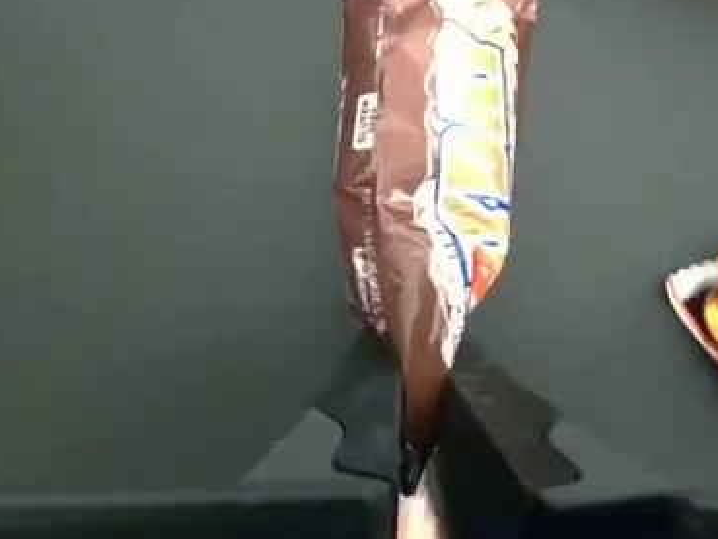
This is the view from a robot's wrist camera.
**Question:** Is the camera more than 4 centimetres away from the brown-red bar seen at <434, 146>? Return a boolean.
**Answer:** True

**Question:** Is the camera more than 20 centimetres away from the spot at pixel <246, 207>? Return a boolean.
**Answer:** False

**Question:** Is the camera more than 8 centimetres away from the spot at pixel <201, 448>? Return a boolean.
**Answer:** True

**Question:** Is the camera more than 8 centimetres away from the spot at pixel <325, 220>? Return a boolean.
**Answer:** True

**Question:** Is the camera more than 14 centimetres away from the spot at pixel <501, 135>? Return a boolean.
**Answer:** False

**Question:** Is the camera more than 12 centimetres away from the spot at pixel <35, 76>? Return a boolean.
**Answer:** True

